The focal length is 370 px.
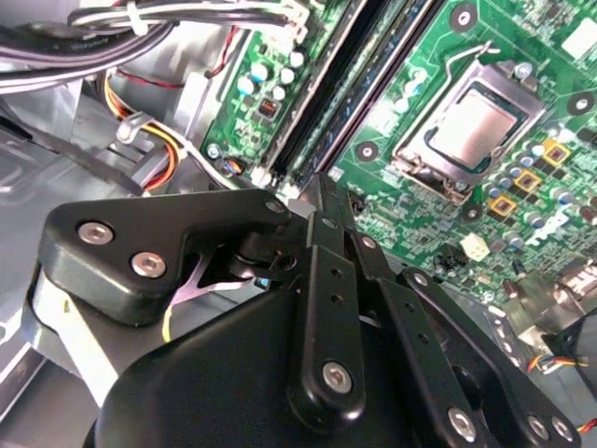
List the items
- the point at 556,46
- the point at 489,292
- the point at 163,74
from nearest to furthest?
1. the point at 556,46
2. the point at 163,74
3. the point at 489,292

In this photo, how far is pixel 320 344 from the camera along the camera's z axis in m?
0.07

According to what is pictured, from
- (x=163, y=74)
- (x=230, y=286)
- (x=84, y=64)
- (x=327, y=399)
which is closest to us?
(x=327, y=399)

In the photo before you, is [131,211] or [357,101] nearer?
[131,211]

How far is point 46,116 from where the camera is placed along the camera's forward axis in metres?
0.16

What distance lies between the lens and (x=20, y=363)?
0.14 m

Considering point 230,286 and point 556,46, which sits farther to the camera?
point 556,46

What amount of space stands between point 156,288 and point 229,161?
145 mm

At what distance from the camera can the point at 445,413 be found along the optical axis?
0.217 feet

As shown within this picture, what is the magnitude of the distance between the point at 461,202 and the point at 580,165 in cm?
6.4

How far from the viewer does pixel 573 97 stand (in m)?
0.18

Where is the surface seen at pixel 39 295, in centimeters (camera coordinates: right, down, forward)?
(-5.3, 1.5, 7.6)

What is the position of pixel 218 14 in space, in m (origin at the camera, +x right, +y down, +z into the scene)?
(-0.028, -0.072, 0.128)

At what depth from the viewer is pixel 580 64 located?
0.17m

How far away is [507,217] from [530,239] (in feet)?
0.08

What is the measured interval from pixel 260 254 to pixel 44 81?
0.325 feet

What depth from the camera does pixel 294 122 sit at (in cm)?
17.7

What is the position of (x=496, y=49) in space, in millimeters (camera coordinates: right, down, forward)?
(92, -79, 168)

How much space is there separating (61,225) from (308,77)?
13.2 centimetres

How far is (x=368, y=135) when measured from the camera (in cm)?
19.7

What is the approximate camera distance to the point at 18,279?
107 mm

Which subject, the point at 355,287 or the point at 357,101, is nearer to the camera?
the point at 355,287

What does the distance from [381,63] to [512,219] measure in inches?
4.85
